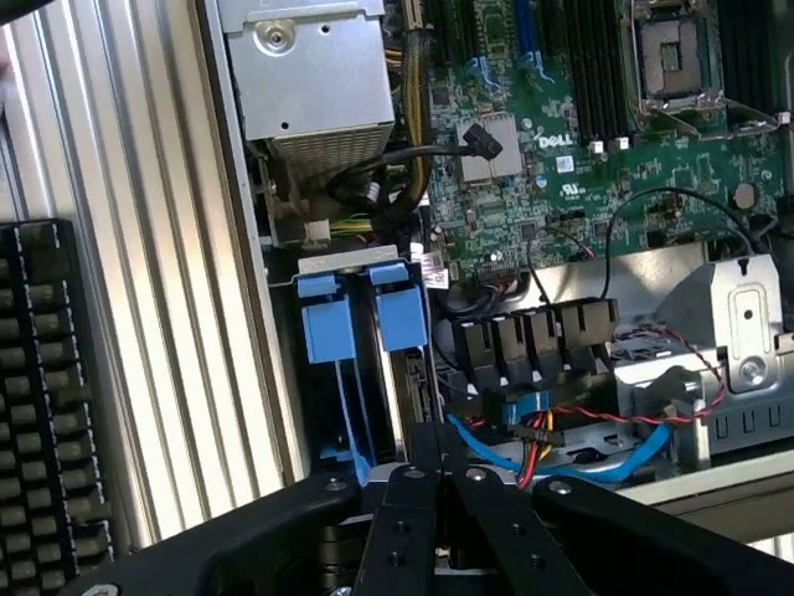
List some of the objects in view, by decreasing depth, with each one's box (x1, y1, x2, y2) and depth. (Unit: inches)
- black RAM slot: [718, 0, 775, 113], 14.9 in
- CPU socket: [629, 0, 779, 139], 14.8 in
- green motherboard: [429, 0, 785, 279], 14.5 in
- black RAM slot: [563, 0, 628, 145], 14.3 in
- black RAM slot: [538, 0, 567, 57], 14.0 in
- silver heatsink: [457, 112, 524, 183], 13.8 in
- black RAM slot: [459, 0, 481, 63], 13.6 in
- black cable connector: [463, 123, 502, 160], 11.6 in
- blue cable: [447, 413, 671, 484], 10.1 in
- blue plastic drive bracket: [368, 262, 428, 351], 8.8 in
- blue plastic drive bracket: [298, 274, 356, 364], 8.7 in
- black cable connector: [511, 426, 566, 447], 7.8 in

